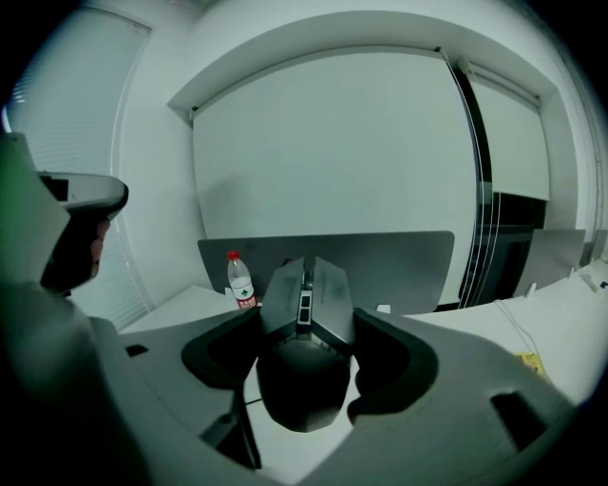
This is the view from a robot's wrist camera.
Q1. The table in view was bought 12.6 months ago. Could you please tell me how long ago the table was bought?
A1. The table was bought 12.6 months ago.

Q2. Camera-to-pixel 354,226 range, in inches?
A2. 18.4 in

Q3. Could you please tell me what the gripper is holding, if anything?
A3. The gripper is holding a dark computer mouse.

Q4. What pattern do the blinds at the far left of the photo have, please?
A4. Thin horizontal slats

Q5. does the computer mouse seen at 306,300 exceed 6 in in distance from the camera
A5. no

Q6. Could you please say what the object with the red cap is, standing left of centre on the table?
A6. It is a plastic water bottle.

